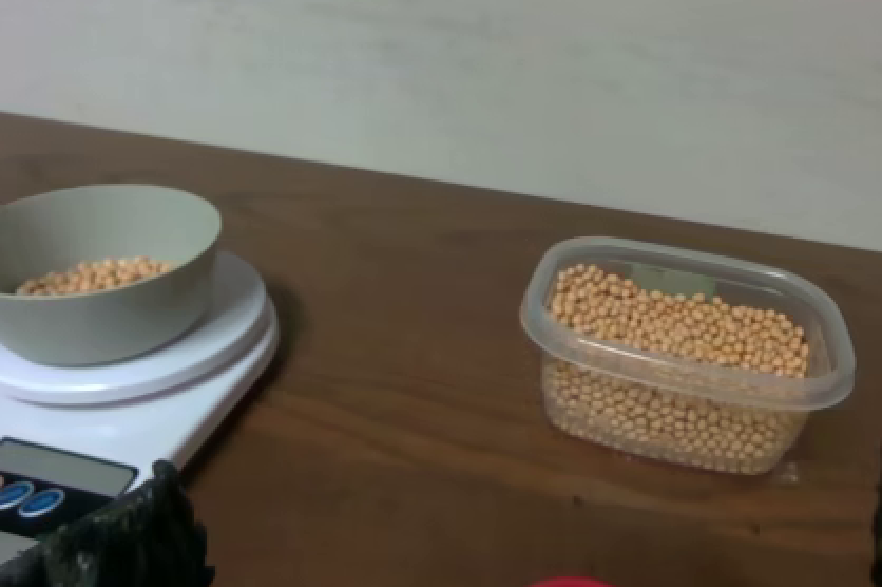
Teleop check — nudging the hand 0.2 metres forward, would it still be short of the bowl seen at (x=70, y=226)?
Answer: Yes.
Which direction, left or right, aligns the end effector with the scale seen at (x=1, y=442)?
Answer: Left.
Please report the distance between the lens and the scale.
Answer: Around 0.294 metres.
Does the bowl seen at (x=70, y=226) lie left or right of the jaws?
Answer: Left.
